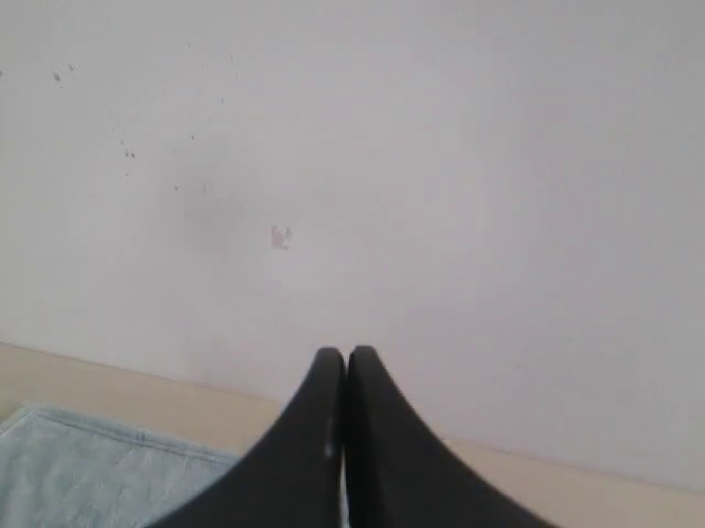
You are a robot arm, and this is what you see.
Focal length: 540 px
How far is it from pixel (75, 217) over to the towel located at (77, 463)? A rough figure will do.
approximately 28 cm

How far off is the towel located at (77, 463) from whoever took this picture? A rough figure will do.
approximately 60 cm

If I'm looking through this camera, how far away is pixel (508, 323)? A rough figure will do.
approximately 57 cm

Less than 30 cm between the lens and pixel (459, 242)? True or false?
false

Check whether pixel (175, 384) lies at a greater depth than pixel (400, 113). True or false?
true

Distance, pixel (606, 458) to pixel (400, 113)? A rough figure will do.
approximately 43 cm

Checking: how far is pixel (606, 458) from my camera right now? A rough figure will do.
approximately 59 cm

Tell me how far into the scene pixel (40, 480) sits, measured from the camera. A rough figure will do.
approximately 58 cm

